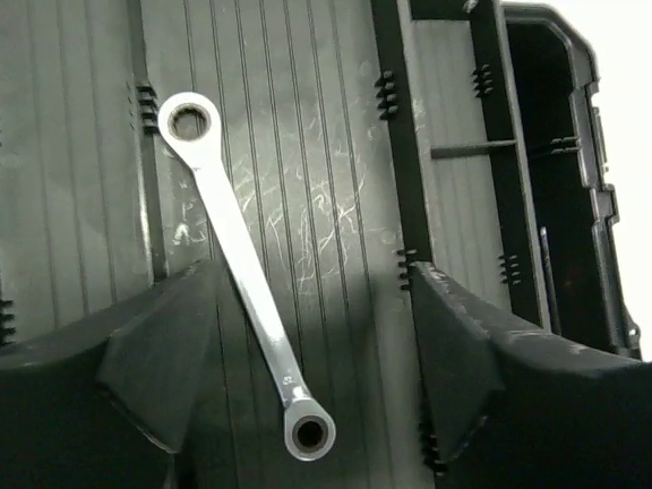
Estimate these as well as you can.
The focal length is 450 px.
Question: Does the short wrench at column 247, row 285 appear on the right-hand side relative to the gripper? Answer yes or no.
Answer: no

